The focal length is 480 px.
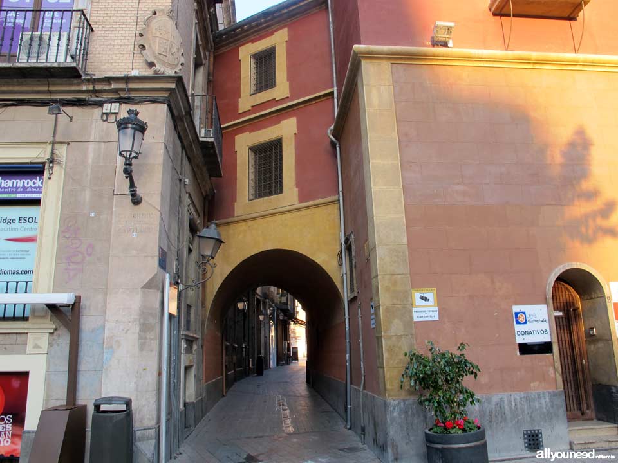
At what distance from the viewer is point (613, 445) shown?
7.06 meters

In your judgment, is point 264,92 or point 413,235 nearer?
point 413,235

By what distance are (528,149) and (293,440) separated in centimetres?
670

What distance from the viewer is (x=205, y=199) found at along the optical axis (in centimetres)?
1218

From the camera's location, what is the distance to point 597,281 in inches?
302

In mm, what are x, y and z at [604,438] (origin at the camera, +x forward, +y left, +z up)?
(7164, -4448, -3119)

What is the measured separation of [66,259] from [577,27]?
984 centimetres

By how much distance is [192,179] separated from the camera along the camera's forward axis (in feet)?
33.0

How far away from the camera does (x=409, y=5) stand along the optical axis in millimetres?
8641

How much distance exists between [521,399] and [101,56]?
8.48 metres

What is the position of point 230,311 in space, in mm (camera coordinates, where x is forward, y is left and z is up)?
(18844, 3100, -3177)

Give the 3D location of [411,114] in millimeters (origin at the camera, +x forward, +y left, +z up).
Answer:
(7996, -1727, 1965)

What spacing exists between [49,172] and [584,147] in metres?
8.80

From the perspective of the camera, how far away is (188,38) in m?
9.99

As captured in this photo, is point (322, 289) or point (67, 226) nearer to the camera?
point (67, 226)

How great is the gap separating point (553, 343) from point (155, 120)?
711 centimetres

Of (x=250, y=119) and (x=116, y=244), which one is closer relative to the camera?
(x=116, y=244)

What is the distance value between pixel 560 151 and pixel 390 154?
3.03 metres

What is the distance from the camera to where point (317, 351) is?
1631 cm

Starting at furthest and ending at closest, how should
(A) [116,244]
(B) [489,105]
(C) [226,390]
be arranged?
(C) [226,390] > (B) [489,105] > (A) [116,244]

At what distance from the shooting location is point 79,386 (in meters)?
6.43

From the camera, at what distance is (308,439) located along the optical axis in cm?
892

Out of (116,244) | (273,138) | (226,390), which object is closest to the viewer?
(116,244)
